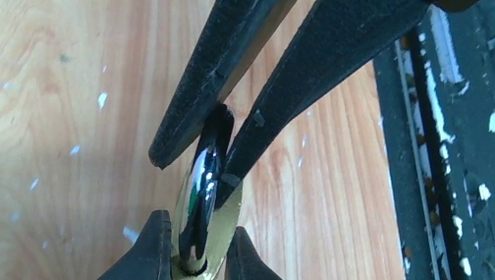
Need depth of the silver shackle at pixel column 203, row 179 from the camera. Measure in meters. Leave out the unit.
0.093
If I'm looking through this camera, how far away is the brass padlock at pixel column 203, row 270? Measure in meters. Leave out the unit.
0.109
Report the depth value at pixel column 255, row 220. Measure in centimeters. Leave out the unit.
18.0
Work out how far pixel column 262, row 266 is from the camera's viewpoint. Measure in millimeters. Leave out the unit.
101
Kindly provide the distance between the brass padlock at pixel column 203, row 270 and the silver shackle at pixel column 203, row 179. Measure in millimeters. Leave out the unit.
30
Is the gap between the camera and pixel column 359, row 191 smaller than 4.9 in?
Nope
